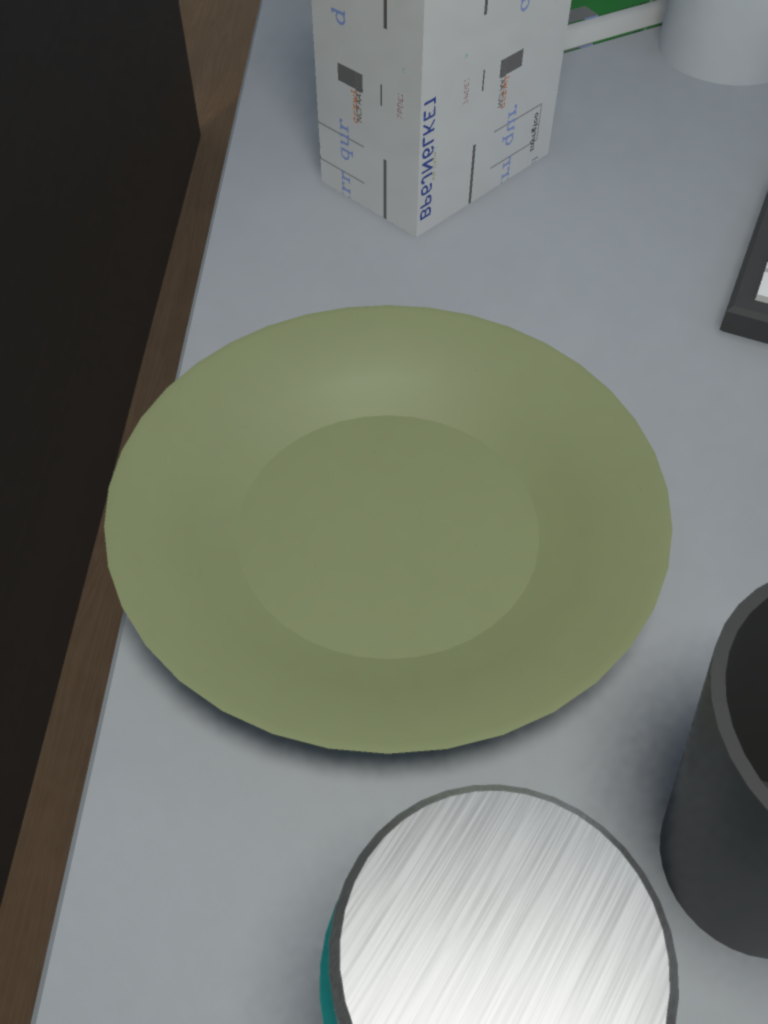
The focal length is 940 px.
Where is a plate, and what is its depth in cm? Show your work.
Pixel: (388, 529)
Opposite edges: (107, 551), (669, 506)
Size in the image = √((669 − 107)² + (551 − 506)²) = 564 px
Physical size ≈ 18.3 cm
Distance = focal length × physical size ÷ size in the image = 940 × 18.3 ÷ 564 = 30.5 cm
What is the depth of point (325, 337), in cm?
36.7
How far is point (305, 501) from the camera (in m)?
0.338
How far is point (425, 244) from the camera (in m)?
0.436
